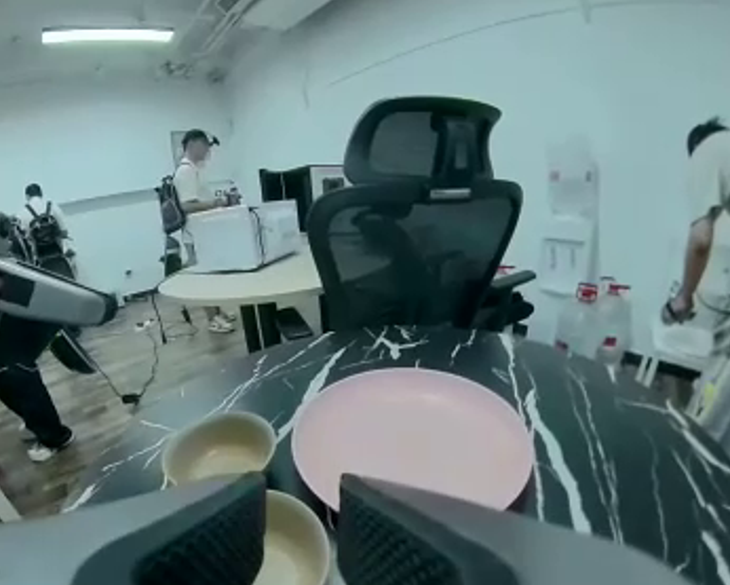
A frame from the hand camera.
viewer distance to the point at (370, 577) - 7.6 centimeters
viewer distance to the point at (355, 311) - 70.1 centimeters
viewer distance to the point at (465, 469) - 29.6 centimeters
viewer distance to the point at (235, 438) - 31.2 centimeters
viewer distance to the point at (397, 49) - 232.7 centimeters
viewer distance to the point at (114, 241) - 334.2 centimeters
